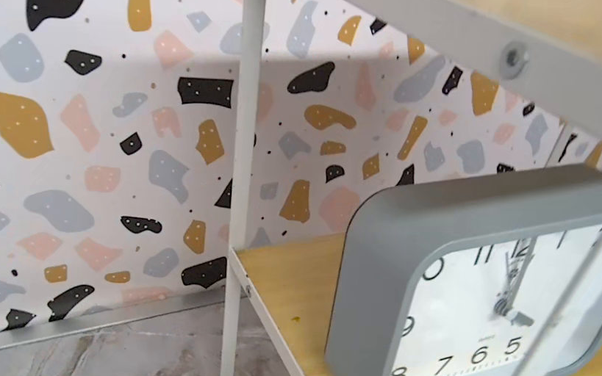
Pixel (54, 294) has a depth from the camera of 0.466 m.
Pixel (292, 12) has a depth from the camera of 0.468 m.
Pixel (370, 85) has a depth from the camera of 0.550 m.
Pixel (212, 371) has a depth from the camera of 0.431 m.
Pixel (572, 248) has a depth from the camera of 0.217 m.
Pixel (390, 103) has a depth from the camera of 0.574 m.
